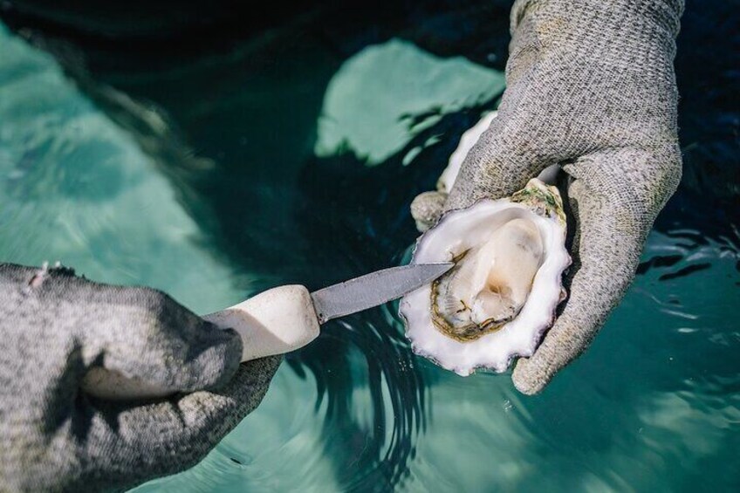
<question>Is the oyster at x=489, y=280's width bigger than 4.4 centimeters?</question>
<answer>yes</answer>
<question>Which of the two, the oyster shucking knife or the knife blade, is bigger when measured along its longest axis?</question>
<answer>the oyster shucking knife</answer>
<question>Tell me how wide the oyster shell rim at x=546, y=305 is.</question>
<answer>7 centimeters</answer>
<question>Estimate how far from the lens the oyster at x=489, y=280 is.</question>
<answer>49 centimeters</answer>
